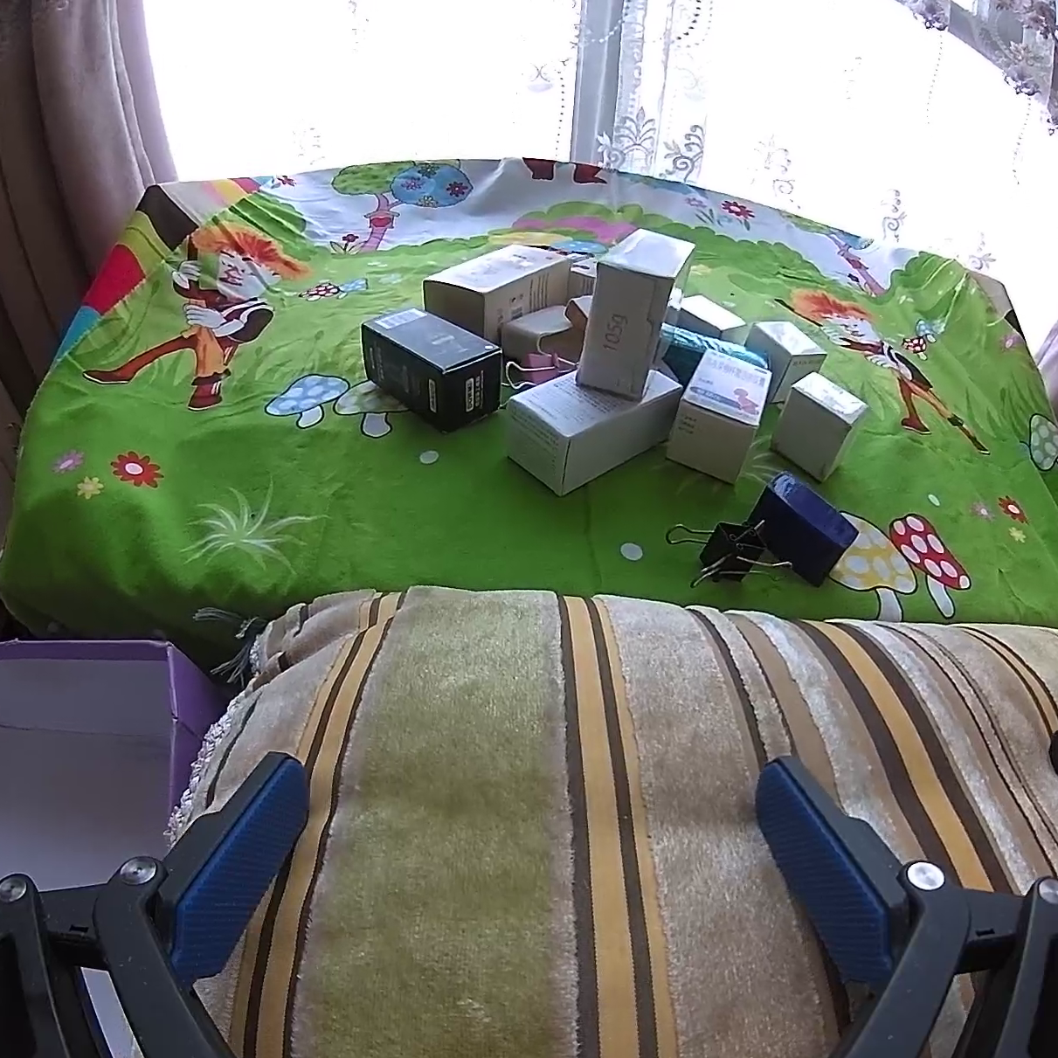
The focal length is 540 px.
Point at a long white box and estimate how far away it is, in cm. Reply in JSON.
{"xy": [594, 427], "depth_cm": 23.2}
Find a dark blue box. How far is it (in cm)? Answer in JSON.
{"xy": [801, 528], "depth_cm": 22.3}
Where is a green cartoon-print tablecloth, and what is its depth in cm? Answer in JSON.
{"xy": [262, 487], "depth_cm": 25.0}
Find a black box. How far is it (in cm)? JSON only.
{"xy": [432, 370], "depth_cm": 24.6}
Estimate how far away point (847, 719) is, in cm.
12.5
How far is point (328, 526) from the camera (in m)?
0.237
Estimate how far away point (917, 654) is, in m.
0.146
